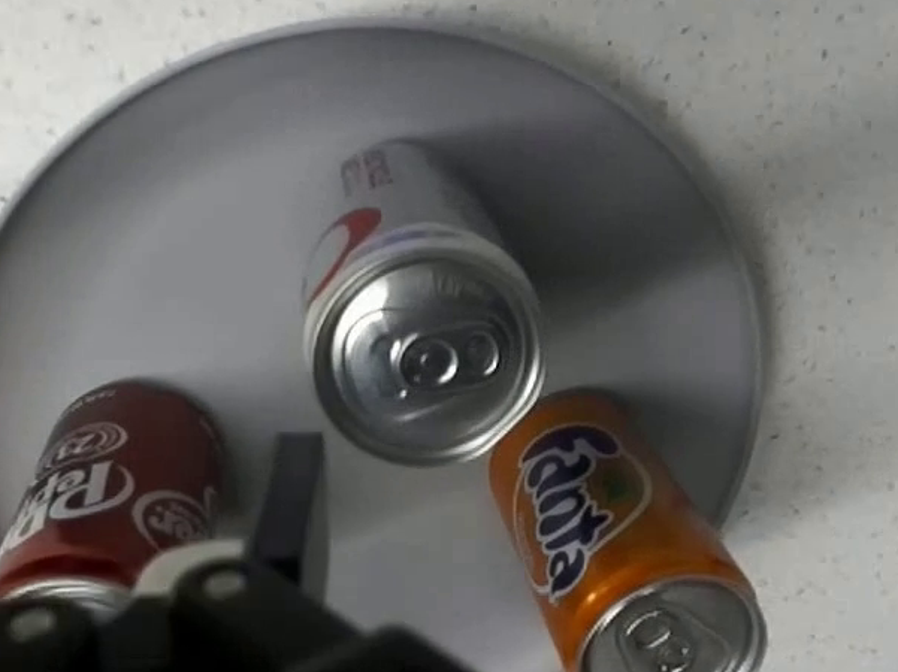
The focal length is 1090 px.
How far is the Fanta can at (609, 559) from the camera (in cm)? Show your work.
Real size: about 5.2 cm
Opposite edges: (534, 590), (706, 519)
Size in the image = sqrt((706 - 534)^2 + (590 - 519)^2) = 186 px
Depth = focal length * real size / size in the image = 1090 * 5.2 / 186 = 30.5 cm
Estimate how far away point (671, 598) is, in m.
0.283
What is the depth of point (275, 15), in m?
0.315
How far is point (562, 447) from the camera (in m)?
0.343
